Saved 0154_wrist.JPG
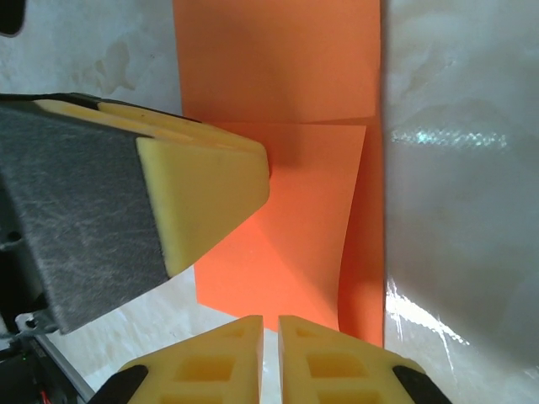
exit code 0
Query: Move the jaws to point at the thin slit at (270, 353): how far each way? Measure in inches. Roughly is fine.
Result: 0 inches left; 2 inches down
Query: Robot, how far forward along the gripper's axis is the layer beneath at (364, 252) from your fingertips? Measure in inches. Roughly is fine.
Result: approximately 1 inch
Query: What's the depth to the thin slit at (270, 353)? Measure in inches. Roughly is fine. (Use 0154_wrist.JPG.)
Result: approximately 6 inches
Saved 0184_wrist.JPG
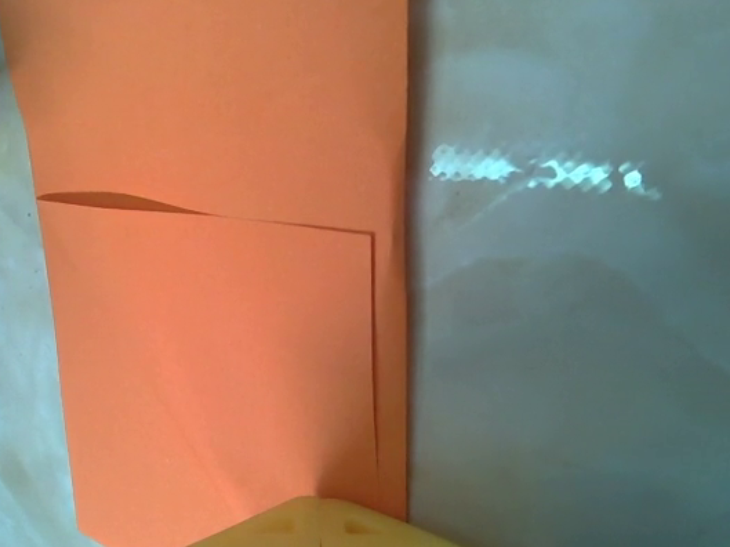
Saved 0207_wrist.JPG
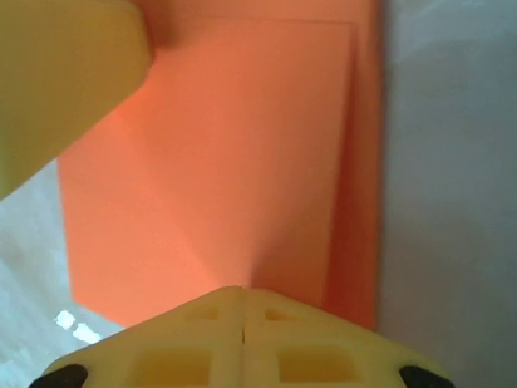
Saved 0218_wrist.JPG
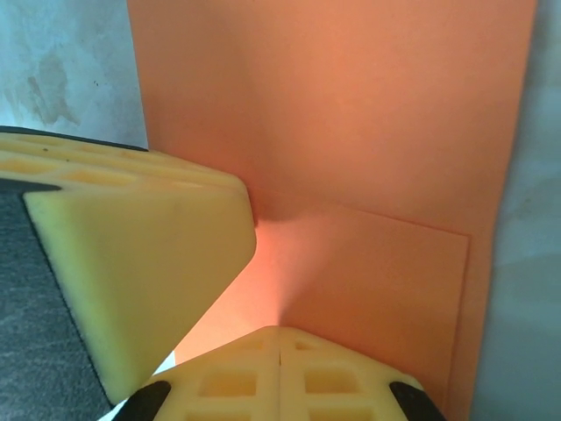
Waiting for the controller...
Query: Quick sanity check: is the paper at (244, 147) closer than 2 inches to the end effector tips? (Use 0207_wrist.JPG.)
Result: yes
